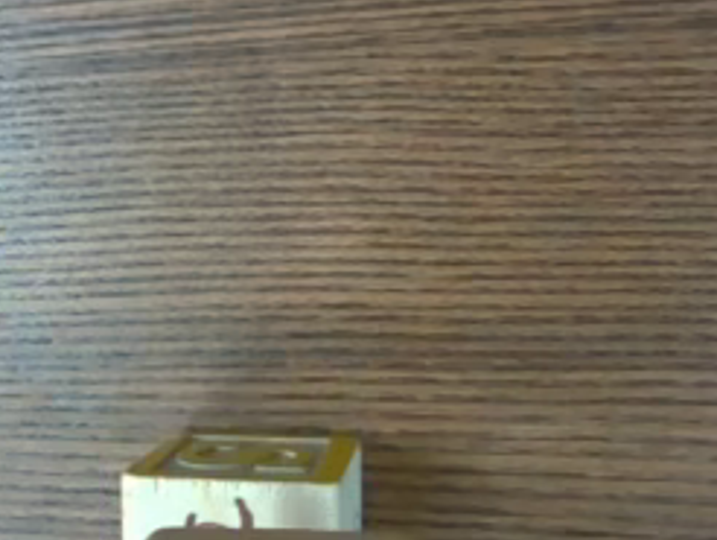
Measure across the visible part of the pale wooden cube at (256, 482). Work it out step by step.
Physical span ≈ 3.2 cm
Edge pixels: (123, 504), (358, 466)
Span in the image = √((358 − 123)² + (504 − 466)²) = 238 px
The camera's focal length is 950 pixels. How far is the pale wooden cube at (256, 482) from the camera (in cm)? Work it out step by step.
Depth = focal length × physical span ÷ span in the image = 950 × 3.2 ÷ 238 = 12.8 cm
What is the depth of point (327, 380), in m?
0.151
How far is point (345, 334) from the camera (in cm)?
15.0
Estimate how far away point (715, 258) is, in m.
0.139
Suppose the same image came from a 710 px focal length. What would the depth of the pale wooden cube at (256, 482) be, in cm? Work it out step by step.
Depth = focal length × physical span ÷ span in the image = 710 × 3.2 ÷ 238 = 9.5 cm
